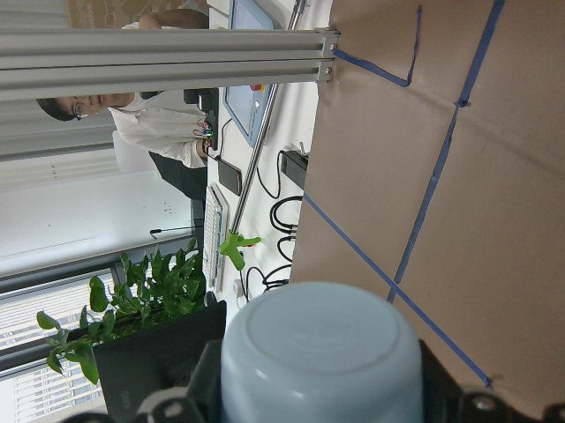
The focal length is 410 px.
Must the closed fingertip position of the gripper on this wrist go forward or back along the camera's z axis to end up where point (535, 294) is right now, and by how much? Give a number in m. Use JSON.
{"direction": "forward", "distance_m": 0.213}

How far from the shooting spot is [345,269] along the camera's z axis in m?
0.637

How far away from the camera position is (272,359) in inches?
4.37

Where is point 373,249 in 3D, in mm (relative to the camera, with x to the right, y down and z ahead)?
(124, 53, 568)

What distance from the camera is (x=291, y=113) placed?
0.822 metres

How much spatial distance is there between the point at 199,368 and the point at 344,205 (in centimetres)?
49.3

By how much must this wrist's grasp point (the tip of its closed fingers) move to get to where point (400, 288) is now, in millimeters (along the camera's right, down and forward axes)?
(140, 43, 376)

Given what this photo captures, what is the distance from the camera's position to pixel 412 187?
0.482 meters

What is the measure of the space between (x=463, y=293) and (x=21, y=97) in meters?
0.495

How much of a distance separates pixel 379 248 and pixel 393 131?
161mm

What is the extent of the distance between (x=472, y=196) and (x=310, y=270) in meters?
0.374

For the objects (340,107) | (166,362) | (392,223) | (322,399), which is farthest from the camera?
(166,362)

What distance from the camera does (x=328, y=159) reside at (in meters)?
0.618

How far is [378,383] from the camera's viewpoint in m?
0.106

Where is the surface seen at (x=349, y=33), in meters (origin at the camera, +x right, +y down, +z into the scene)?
(0.082, -0.227, 0.521)

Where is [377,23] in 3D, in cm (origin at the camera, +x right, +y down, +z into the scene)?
(10.8, -21.9, 47.7)

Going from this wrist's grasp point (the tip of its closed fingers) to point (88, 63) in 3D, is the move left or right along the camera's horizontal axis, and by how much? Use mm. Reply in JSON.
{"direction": "left", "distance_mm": 207}

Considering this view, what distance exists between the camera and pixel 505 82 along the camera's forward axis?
0.360 meters

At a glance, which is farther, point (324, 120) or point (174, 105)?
point (174, 105)

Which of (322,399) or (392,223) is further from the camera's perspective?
(392,223)

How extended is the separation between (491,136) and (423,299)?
21.6 centimetres

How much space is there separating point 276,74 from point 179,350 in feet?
2.472

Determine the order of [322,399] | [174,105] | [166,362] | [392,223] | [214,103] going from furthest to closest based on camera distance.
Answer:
[174,105], [214,103], [166,362], [392,223], [322,399]

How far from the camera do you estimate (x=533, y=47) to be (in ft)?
1.093

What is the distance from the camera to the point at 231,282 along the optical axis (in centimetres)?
137.9

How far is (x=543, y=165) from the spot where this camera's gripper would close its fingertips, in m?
0.293
